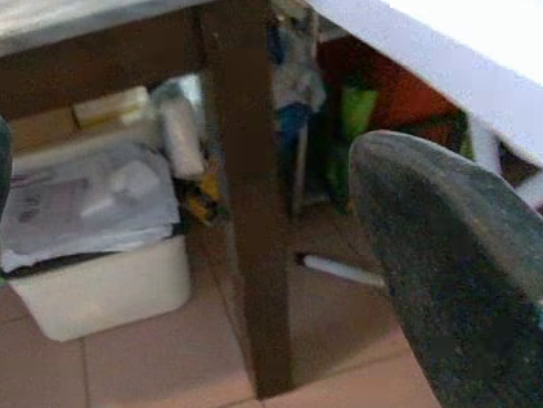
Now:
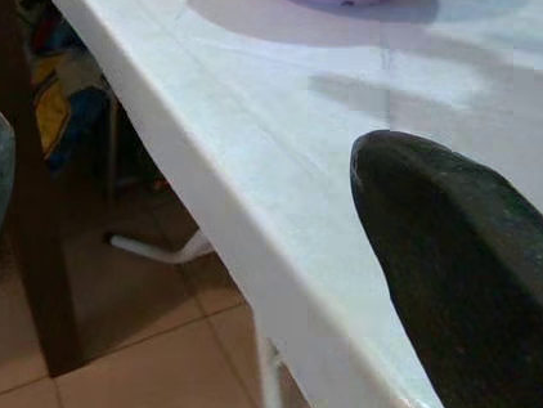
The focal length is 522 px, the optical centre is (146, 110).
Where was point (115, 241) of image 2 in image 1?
[310, 261]
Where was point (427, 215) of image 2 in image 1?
on the gripper
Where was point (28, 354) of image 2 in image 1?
[234, 373]
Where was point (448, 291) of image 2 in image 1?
on the gripper
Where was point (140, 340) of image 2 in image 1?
[351, 367]
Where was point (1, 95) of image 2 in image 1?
[251, 112]
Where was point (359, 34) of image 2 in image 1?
out of view
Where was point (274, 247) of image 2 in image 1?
out of view
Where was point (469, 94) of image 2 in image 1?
out of view
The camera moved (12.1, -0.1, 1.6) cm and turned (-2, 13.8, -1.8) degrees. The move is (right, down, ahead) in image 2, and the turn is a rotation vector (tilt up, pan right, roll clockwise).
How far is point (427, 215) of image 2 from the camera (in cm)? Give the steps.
Same point in image 1: it moves with the camera, so can't triangulate
Depth ≈ 7.6 cm
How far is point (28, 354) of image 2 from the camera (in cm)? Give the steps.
Same point in image 1: (234, 373)
Lens distortion: small
Corrected for the turn = (234, 373) rotated by (2, -13.8, 1.8) degrees = (99, 349)
Shift in x = 99 − 28 = 71 px
Pixels from centre = 99 − 146 = -47 px
Depth = (focal length × move right − pixels from centre × move ahead) ÷ shift = (522 × 12.1 − (-47) × 1.6) ÷ 71 = (6316.2 − (-75.2)) ÷ 71 = 6391.4 ÷ 71 = 90.0 cm
